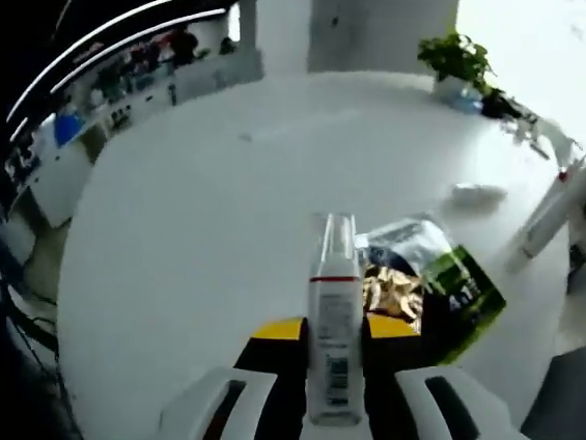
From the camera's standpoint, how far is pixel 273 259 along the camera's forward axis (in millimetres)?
213

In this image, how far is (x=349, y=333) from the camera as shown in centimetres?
9.3

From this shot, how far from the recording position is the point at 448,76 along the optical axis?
1.861 ft

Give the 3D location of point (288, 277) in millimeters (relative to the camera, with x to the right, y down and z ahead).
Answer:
(-5, 53, 198)

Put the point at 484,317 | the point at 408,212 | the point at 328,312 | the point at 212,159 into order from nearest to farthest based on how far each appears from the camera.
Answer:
the point at 328,312, the point at 484,317, the point at 408,212, the point at 212,159

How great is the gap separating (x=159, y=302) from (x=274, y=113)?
1.512 ft

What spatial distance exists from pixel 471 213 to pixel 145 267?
0.43 meters

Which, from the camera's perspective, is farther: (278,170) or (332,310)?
(278,170)

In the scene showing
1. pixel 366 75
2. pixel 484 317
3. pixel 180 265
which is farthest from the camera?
pixel 366 75

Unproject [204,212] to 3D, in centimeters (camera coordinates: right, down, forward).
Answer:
(-11.3, -1.0, 26.5)

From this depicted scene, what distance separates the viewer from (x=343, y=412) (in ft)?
0.23

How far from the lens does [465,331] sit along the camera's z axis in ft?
0.44

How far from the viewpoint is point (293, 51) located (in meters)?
2.08

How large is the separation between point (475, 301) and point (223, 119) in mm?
592

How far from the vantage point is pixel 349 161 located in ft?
1.06

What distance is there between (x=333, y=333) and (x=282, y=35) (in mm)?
2796

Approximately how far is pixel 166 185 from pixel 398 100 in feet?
2.30

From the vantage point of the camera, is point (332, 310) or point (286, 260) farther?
point (286, 260)

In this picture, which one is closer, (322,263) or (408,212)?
(322,263)

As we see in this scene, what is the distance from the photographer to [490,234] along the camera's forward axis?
0.21m

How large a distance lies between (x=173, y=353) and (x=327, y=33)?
130.84 inches

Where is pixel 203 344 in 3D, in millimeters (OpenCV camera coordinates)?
(-81, 104, 156)

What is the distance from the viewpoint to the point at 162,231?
24.8 cm
